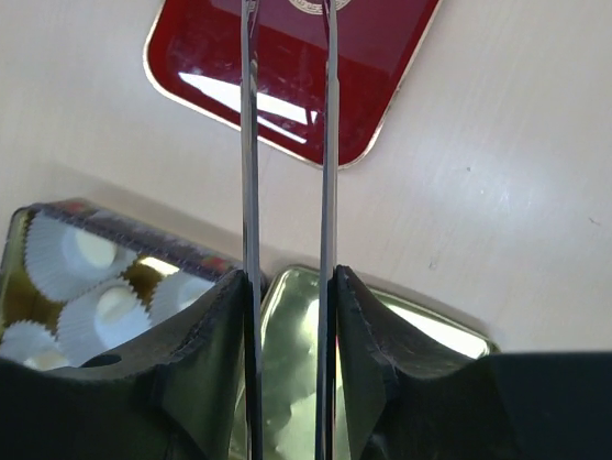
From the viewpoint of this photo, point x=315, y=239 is 32.1 cm away.
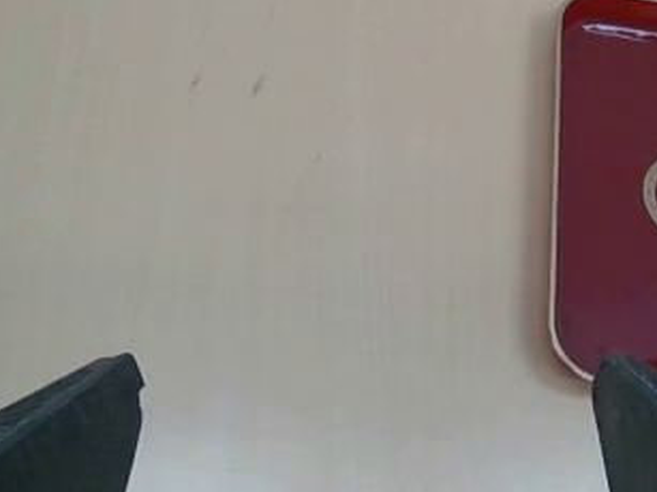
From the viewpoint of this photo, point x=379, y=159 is 45.1 cm away.
